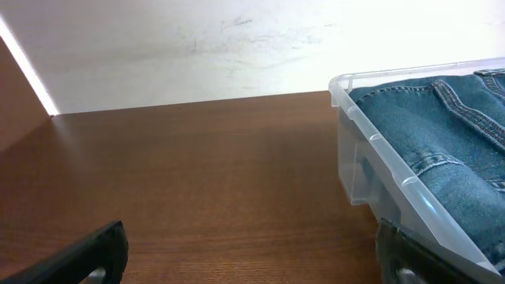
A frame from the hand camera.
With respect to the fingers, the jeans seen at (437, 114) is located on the right.
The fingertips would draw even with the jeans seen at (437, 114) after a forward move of 6 in.
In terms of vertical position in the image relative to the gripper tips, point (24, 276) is further down.
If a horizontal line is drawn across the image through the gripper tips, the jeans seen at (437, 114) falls above it.
